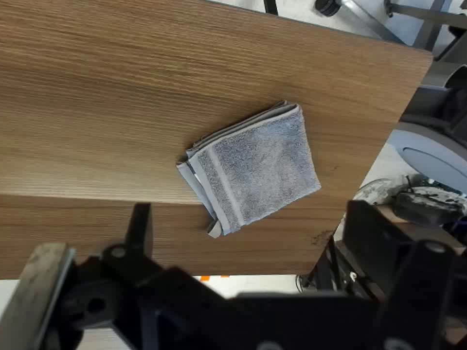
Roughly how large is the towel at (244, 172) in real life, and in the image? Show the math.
Real span ≈ 17.7 cm
Opposite edges: (197, 195), (308, 142)
Span in the image = sqrt((308 - 197)^2 + (195 - 142)^2) = 123 px
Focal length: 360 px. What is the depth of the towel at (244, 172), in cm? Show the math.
Depth = focal length * real span / span in the image = 360 * 17.7 / 123 = 51.8 cm
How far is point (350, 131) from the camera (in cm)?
52.9
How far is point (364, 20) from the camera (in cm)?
86.5
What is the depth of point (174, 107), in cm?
45.4
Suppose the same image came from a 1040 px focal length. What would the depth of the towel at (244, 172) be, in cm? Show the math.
Depth = focal length * real span / span in the image = 1040 * 17.7 / 123 = 149.7 cm
